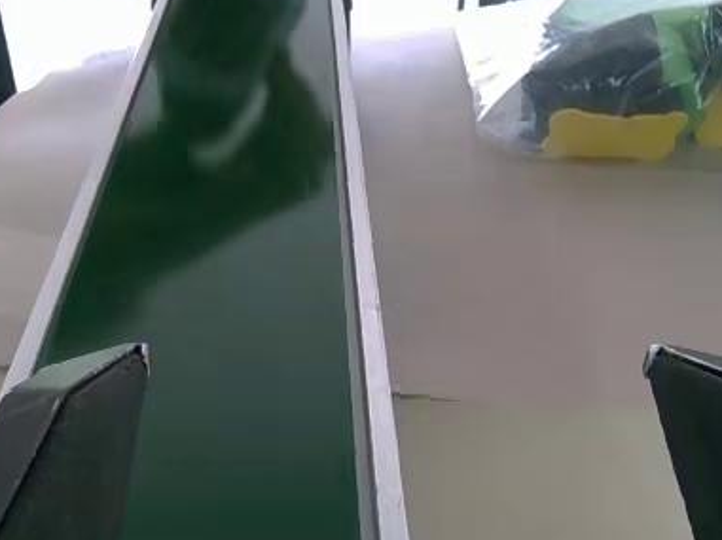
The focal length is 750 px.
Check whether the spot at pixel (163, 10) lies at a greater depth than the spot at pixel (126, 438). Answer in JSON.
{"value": true}
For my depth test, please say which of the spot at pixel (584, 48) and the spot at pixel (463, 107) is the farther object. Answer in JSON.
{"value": "spot at pixel (463, 107)"}
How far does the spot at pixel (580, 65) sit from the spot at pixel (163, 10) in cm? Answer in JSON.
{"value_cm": 19.8}
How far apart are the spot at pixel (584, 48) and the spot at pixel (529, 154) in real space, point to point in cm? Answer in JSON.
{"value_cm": 5.6}
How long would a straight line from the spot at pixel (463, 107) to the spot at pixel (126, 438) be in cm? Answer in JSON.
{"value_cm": 37.9}
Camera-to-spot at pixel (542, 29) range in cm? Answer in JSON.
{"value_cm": 42.3}
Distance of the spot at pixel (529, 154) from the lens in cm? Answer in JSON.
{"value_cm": 39.3}
